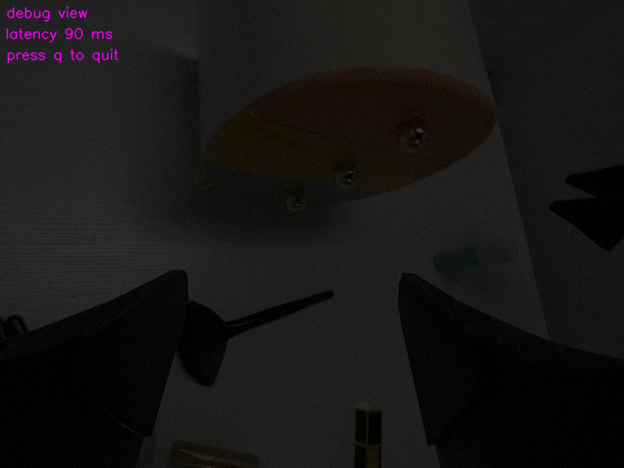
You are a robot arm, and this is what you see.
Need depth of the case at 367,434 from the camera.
427 mm
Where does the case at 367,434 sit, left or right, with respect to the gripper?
Right
